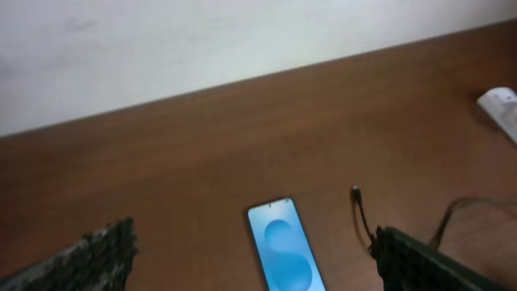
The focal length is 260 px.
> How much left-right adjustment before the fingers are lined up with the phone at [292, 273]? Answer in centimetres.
right 4.6
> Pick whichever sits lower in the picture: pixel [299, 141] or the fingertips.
the fingertips
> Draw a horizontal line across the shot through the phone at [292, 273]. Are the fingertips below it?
no
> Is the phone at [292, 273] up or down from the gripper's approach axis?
down
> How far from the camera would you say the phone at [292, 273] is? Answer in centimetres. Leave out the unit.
36.0
